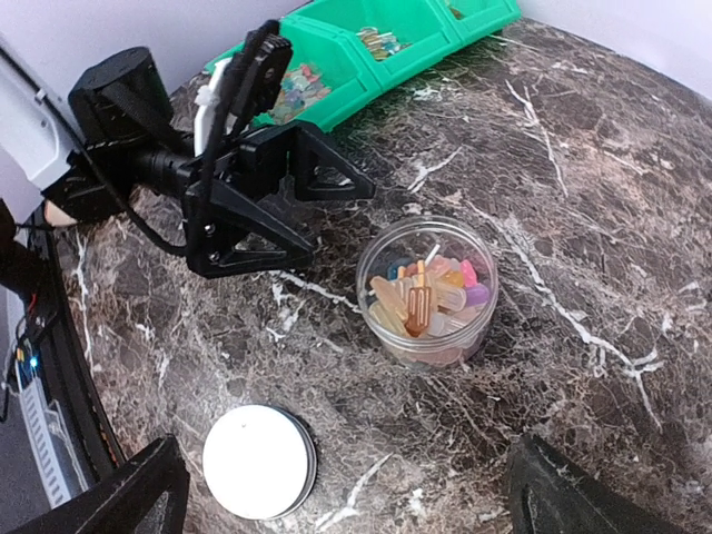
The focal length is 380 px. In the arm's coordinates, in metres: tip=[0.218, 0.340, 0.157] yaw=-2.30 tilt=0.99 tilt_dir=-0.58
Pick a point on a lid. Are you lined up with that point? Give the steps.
Lid: pixel (256, 455)
Going straight down, the gripper lands at: (401, 465)
Gap right in the picture ≈ -0.097 m
Gap up in the picture ≈ 0.006 m
Picture right, in the arm's axes = (cos(yaw), sin(yaw)) = (cos(-2.30), sin(-2.30)) = (-0.666, -0.746)
Picture up, in the arm's axes = (-sin(yaw), cos(yaw)) = (0.746, -0.666)
Move = gap right × picture right + gap up × picture up = -0.097 × (-0.666, -0.746) + 0.006 × (0.746, -0.666) = (0.069, 0.068) m
Goal = tip + move = (0.218, 0.340) + (0.069, 0.068) = (0.287, 0.408) m
Distance to move = √(0.069² + 0.068²) = 0.097 m
Lined up (within 0.02 m)? 0.097 ≥ 0.02, so no
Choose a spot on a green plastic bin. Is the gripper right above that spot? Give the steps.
Green plastic bin: pixel (319, 49)
Going straight down, the gripper lands at: (401, 465)
Gap right in the picture ≈ -0.049 m
Gap up in the picture ≈ 0.397 m
Picture right, in the arm's axes = (cos(yaw), sin(yaw)) = (cos(-2.30), sin(-2.30)) = (-0.666, -0.746)
Picture up, in the arm's axes = (-sin(yaw), cos(yaw)) = (0.746, -0.666)
Move = gap right × picture right + gap up × picture up = -0.049 × (-0.666, -0.746) + 0.397 × (0.746, -0.666) = (0.329, -0.228) m
Goal = tip + move = (0.218, 0.340) + (0.329, -0.228) = (0.547, 0.112) m
Distance to move = √(0.329² + (-0.228)²) = 0.400 m
Lined up (within 0.02 m)? 0.400 ≥ 0.02, so no
